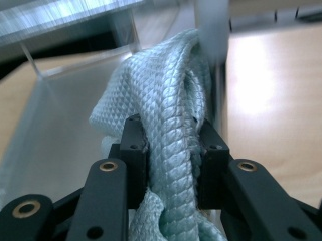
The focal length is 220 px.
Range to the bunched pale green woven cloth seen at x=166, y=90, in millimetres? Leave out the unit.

82

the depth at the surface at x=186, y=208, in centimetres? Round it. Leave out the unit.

7

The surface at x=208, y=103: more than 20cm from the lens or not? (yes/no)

no

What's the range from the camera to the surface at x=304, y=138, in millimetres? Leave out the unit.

254

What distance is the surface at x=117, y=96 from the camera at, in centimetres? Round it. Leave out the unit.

10

